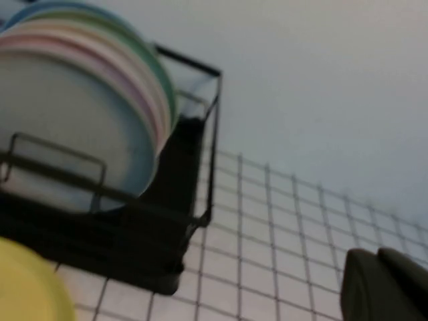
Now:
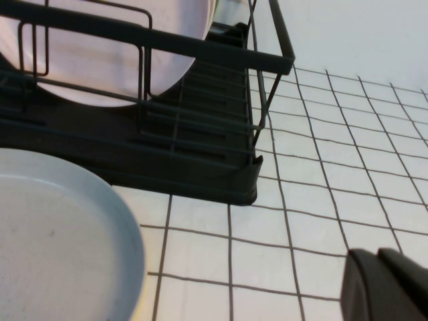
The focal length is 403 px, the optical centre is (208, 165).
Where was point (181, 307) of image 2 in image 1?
out of view
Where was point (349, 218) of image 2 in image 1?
[247, 316]
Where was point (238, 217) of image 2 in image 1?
[158, 306]
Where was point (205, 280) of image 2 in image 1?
out of view
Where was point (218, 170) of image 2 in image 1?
[149, 265]
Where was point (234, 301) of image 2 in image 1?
out of view
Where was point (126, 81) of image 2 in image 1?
hidden
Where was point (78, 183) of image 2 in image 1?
[32, 265]
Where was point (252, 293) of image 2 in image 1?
out of view
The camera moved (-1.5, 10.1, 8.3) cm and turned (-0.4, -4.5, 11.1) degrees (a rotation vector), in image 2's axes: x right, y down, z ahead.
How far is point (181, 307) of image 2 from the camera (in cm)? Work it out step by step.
In image 1: out of view, so can't triangulate
Estimated depth ≈ 25.8 cm
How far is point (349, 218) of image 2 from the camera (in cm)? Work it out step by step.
In image 1: (247, 316)
Lens distortion: small
Corrected for the turn = (247, 316) rotated by (0.4, 4.5, -11.1) degrees = (307, 301)
Parallax in y = 301 - 218 = 83 px
Pixels from centre = 301 - 165 = 136 px
Depth = (focal length · move down - pixels from centre · move ahead) / parallax = (403 · 10.1 - 136 · 8.3) / 83 = (4070.3 - 1128.8) / 83 = 2941.5 / 83 = 35.4 cm
